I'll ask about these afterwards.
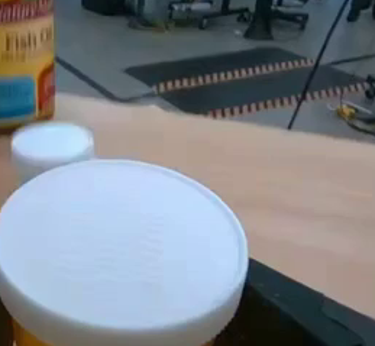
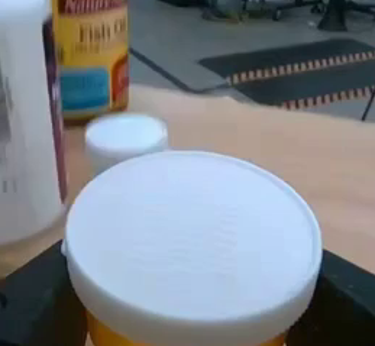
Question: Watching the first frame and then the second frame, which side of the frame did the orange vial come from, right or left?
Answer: Left.

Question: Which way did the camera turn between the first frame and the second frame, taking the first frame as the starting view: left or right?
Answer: Left.

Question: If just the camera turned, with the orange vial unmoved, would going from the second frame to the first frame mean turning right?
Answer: Yes.

